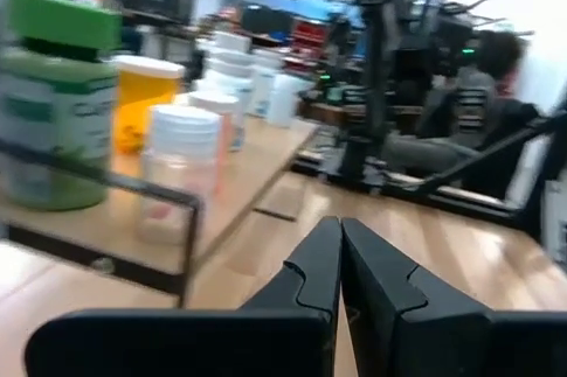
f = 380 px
Hooking the white cap at column 185, row 126 and towing it rightward across the picture would take it which way, toward the centre or away from the centre?
Toward the centre.
If this photo were flipped left to right, which half would the white cap at column 185, row 126 appear in, right or left?
Right.
